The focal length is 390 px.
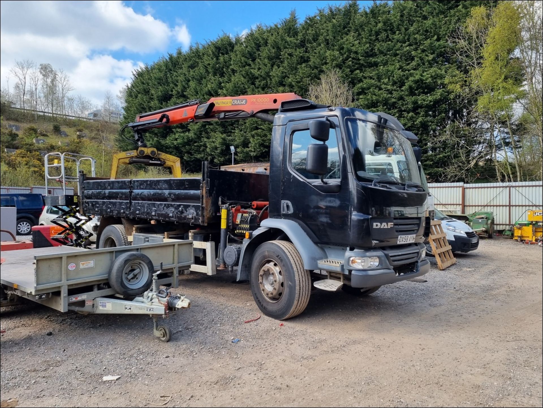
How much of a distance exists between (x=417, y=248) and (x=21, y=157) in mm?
11141

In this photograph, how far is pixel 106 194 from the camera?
8.32 meters

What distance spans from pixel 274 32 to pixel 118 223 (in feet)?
68.5

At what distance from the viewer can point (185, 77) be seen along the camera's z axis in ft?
94.4

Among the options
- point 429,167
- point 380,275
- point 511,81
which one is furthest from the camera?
point 429,167

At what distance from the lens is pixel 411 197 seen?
5.07 metres

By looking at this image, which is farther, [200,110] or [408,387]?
[200,110]

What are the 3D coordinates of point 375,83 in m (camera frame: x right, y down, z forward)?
(5.61, -6.51, 20.92)

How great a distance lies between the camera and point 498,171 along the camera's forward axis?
19.0 metres

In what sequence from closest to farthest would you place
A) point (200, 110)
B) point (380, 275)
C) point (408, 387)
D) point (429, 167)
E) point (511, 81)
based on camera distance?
1. point (408, 387)
2. point (380, 275)
3. point (200, 110)
4. point (511, 81)
5. point (429, 167)

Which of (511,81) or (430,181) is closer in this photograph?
(511,81)

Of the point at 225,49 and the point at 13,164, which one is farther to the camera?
the point at 225,49

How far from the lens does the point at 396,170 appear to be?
17.0 feet

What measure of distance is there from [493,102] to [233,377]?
18.1m

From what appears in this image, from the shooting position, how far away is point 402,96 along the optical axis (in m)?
20.3

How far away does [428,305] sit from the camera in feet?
20.3

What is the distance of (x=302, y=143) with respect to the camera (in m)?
5.27

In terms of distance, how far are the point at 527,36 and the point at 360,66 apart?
592 inches

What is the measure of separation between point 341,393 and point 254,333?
165 centimetres

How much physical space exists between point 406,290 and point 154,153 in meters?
6.09

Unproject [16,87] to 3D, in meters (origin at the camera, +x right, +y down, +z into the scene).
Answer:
(-3.67, -1.67, 5.57)

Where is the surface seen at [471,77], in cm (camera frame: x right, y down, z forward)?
(976, -617, 1888)

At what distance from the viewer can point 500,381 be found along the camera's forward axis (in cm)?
353
